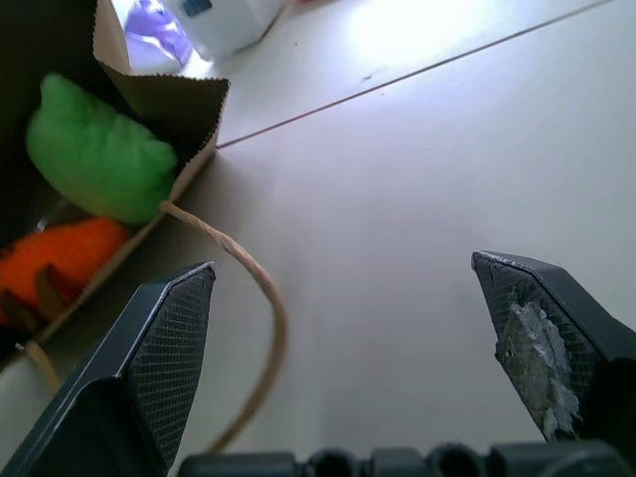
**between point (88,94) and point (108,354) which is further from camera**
Point (88,94).

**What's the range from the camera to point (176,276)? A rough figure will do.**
About 9 cm.

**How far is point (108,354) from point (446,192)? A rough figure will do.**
About 14 cm.

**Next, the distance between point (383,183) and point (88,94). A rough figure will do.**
About 18 cm.

